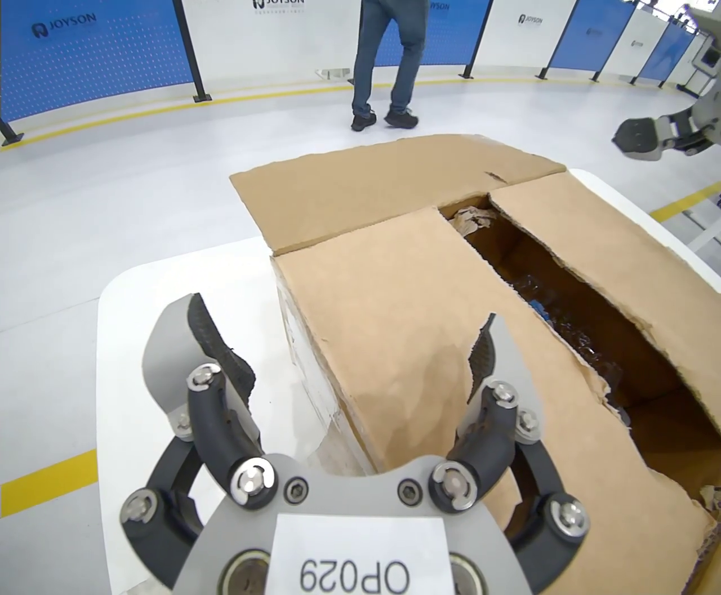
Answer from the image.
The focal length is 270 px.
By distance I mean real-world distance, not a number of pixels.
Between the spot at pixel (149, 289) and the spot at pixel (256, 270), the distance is 13 cm.
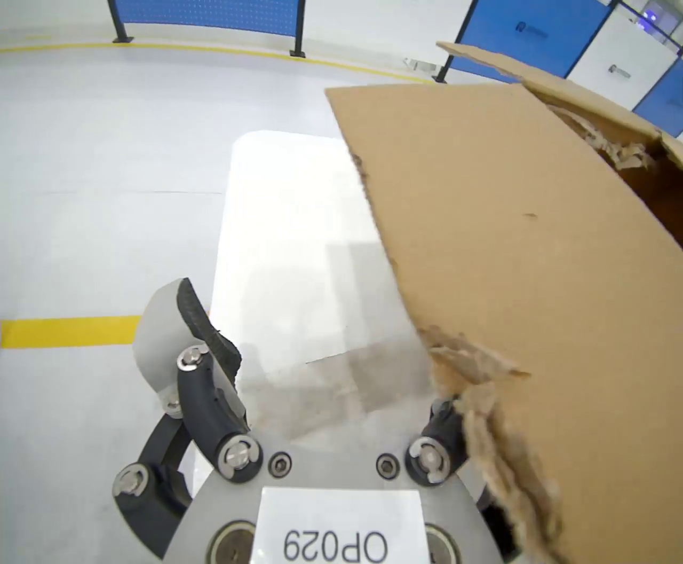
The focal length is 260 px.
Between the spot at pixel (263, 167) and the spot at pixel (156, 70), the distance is 213 cm.
